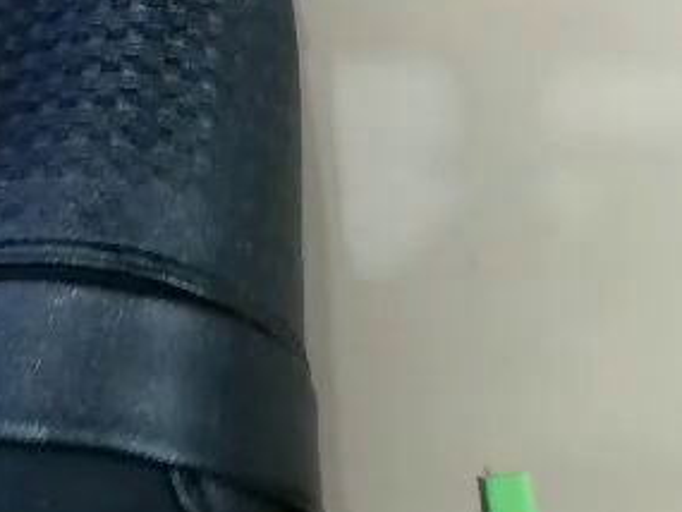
Question: Does the camera see pixel x=230, y=441 from a shorter distance than pixel x=252, y=25? Yes or no?
Answer: Yes

Question: Give the 3D distance separating the glossy black shoe @ x=94, y=185 and pixel x=252, y=319. (Unit: inches) Tell me briefly.
Answer: 1.1 in or so.

Question: please estimate depth for pixel x=283, y=510
(Unit: inches) Tell me briefly.
Answer: 4.4 in or so.

Question: Measure the straight-line distance from pixel x=283, y=510 to pixel x=245, y=434. (Unit: inches) Tell me briefly.
Answer: Roughly 0.5 in in a straight line.

